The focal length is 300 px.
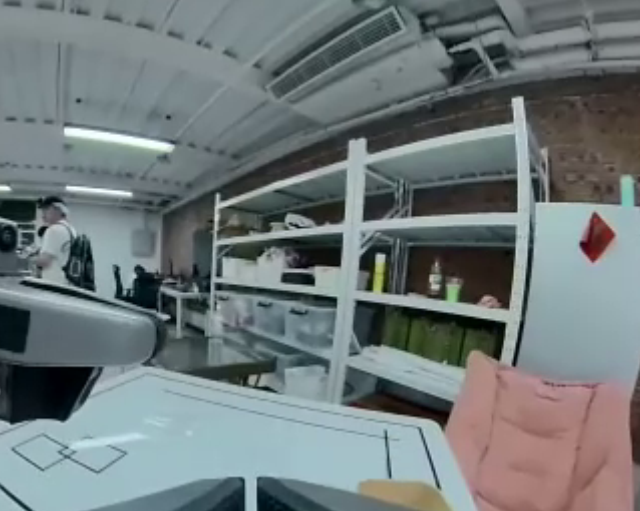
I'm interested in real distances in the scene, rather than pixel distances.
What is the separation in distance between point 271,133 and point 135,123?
1.751 metres

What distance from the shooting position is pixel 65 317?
100 mm

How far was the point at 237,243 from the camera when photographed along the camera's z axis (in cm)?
311.8

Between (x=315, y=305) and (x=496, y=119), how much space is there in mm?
1887

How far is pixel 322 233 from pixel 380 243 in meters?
0.528

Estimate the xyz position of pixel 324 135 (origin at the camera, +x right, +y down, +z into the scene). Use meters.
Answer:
(0.067, -1.264, 3.247)

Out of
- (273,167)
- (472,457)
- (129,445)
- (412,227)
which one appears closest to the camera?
(129,445)

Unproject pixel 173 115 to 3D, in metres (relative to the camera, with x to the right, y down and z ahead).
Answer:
(-1.652, -1.757, 3.336)

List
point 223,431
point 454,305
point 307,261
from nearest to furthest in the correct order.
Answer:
point 223,431, point 454,305, point 307,261

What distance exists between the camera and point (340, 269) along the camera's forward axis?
2120 mm

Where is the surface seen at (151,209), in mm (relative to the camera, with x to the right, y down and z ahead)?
(-3497, -1112, 5904)

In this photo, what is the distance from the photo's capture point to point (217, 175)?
5046 mm

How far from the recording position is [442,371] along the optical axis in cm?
163.9

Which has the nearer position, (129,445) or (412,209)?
(129,445)

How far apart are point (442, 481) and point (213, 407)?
1.530ft

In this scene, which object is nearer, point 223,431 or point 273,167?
point 223,431

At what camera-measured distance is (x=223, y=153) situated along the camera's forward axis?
15.175 ft

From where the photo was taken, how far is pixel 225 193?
4.917 metres

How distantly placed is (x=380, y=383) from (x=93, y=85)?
3.933 metres

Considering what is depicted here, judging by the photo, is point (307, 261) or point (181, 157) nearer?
point (307, 261)

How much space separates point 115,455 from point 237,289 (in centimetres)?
307.4

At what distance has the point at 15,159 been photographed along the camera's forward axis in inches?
137.05

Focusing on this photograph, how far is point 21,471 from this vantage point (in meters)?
0.220
